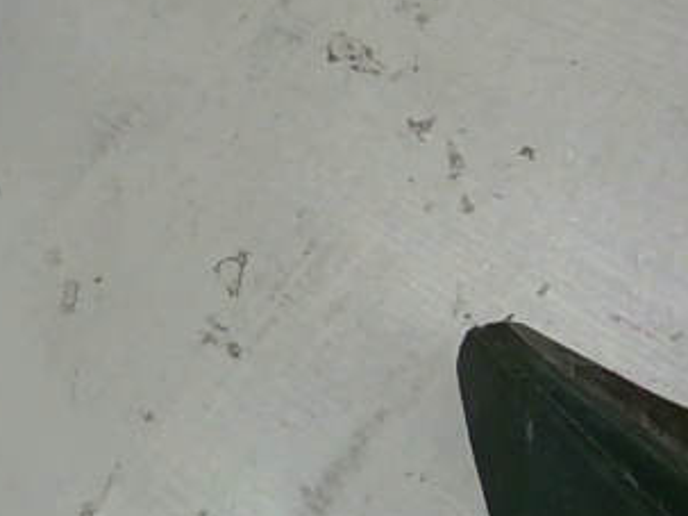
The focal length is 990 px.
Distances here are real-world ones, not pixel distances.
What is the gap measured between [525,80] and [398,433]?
0.11 m

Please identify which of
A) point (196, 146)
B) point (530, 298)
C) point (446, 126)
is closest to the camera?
point (530, 298)

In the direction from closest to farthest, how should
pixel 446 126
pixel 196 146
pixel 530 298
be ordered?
1. pixel 530 298
2. pixel 446 126
3. pixel 196 146

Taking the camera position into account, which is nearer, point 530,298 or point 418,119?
point 530,298

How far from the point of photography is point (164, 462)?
0.974 feet

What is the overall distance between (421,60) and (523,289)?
80 millimetres

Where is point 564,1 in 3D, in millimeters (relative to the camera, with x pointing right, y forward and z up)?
(64, 301, 76)

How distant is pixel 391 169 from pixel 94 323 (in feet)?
0.36

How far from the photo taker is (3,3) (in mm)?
372

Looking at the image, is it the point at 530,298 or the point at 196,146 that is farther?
the point at 196,146

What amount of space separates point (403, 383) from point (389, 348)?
1.1 cm

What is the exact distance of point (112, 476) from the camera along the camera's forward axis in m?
0.30

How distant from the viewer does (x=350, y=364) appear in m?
0.29

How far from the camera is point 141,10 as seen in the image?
350 mm

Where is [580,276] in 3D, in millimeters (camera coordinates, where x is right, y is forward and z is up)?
(62, 277, -5)

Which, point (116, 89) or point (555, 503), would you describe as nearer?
point (555, 503)

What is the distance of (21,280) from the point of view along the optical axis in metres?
0.33

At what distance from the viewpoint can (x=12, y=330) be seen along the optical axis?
327mm

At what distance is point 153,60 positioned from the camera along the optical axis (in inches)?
13.43

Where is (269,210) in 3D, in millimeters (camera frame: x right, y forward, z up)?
(-24, 310, 15)

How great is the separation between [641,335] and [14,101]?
9.09 inches

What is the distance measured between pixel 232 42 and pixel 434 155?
85 millimetres

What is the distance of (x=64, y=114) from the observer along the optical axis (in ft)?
1.14
